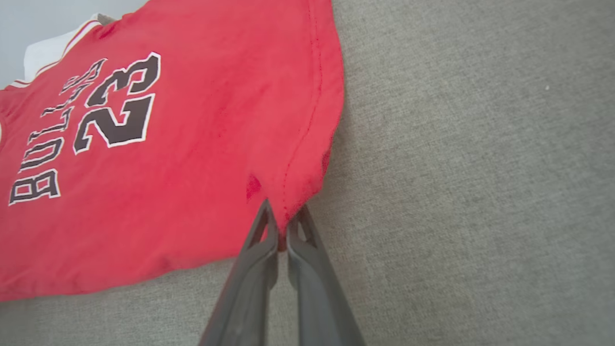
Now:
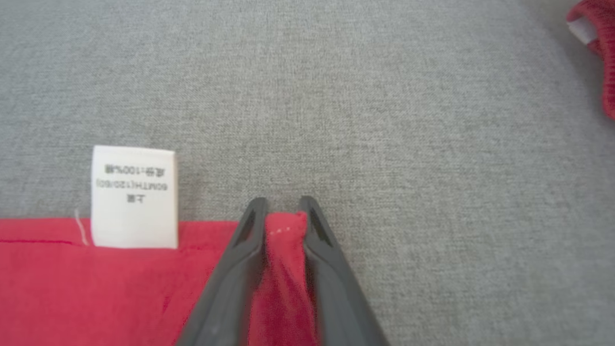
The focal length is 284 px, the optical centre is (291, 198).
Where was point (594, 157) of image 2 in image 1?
out of view
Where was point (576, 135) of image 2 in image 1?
out of view
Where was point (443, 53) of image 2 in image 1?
out of view
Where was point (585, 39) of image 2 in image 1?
out of view
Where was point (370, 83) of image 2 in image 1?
out of view
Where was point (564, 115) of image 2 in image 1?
out of view
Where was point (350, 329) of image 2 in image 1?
on the gripper
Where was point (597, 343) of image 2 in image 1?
out of view
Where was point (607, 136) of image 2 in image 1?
out of view
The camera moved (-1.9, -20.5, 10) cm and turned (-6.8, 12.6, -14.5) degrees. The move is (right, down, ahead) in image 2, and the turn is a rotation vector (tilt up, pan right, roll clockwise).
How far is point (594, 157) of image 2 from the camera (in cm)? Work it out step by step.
Same point in image 1: out of view, so can't triangulate
Depth ≈ 11.1 cm
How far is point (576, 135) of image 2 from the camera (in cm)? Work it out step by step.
Same point in image 1: out of view, so can't triangulate
Depth ≈ 11.6 cm
